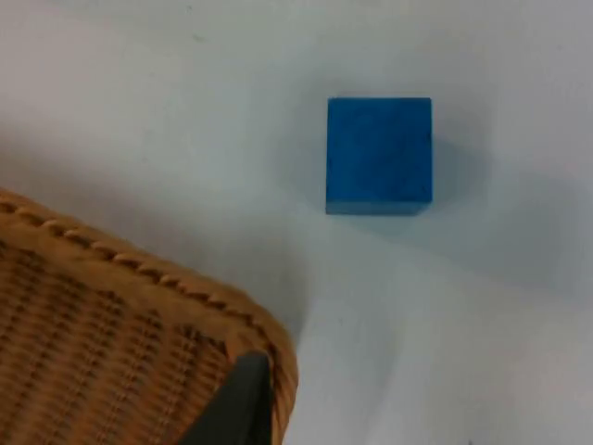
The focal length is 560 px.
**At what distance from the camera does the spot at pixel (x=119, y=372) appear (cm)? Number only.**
28.8

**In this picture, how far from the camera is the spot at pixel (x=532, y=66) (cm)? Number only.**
30.9

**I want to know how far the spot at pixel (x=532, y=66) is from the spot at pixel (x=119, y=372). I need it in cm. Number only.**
27.2

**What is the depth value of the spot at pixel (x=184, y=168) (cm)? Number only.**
31.3

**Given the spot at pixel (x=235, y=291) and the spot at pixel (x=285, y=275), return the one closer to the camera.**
spot at pixel (x=235, y=291)

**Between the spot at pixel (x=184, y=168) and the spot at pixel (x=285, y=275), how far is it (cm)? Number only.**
8.2

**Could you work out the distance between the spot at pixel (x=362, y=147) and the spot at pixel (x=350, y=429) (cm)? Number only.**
14.4

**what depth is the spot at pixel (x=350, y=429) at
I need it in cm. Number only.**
29.2

